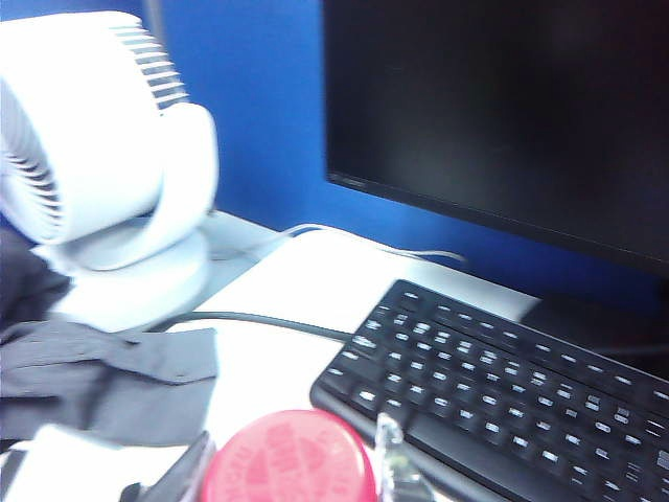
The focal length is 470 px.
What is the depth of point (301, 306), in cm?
47.3
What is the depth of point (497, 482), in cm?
30.2
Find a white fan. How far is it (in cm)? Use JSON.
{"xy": [108, 145], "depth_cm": 40.1}
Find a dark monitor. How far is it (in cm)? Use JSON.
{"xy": [514, 115], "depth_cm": 29.6}
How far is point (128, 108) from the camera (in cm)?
40.9
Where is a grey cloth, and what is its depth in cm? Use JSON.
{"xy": [133, 387], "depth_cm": 36.4}
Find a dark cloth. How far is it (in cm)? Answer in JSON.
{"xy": [31, 287], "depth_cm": 44.0}
